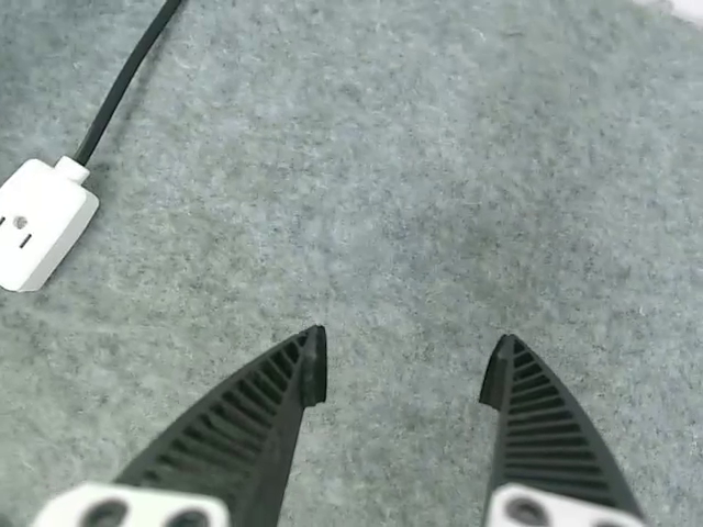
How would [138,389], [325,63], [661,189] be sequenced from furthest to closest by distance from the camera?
1. [661,189]
2. [325,63]
3. [138,389]

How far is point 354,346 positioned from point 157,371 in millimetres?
88

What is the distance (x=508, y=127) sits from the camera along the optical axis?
0.254m

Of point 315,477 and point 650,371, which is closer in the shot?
point 315,477

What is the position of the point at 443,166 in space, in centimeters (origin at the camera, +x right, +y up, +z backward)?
(4.0, 4.9, -24.7)

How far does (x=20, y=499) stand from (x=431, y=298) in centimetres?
19.8

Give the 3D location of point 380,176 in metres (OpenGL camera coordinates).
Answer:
(0.009, 0.043, -0.242)

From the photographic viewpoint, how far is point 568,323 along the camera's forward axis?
0.250 metres

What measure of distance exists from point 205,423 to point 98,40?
8.29 inches

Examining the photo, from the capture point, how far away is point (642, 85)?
0.879ft

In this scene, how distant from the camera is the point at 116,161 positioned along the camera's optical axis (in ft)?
0.736

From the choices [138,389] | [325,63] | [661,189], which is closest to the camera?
[138,389]

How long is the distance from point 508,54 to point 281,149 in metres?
0.128

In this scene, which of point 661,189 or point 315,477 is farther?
point 661,189

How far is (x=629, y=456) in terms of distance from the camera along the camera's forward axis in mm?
250

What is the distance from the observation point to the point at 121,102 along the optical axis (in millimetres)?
227

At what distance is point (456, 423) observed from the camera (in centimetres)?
23.8

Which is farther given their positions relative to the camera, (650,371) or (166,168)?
(650,371)

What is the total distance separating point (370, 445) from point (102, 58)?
21.6 cm

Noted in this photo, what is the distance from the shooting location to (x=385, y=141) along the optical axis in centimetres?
24.4

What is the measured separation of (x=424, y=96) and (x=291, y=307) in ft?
0.408

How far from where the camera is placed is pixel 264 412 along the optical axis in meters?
0.098

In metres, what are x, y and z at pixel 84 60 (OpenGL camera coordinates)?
(-0.127, 0.092, -0.226)
